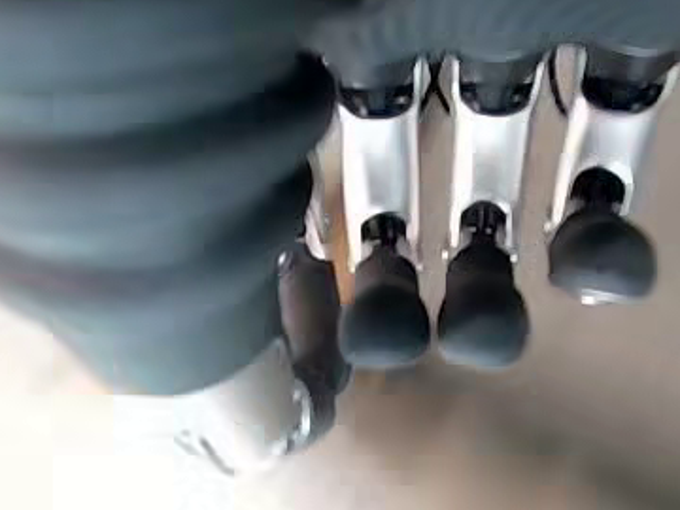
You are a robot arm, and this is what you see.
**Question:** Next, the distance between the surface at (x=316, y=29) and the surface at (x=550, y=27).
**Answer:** ~3.7 centimeters.

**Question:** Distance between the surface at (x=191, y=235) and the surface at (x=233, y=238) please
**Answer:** ~0.5 centimeters.

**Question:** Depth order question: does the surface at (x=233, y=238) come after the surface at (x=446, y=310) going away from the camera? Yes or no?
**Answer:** No.

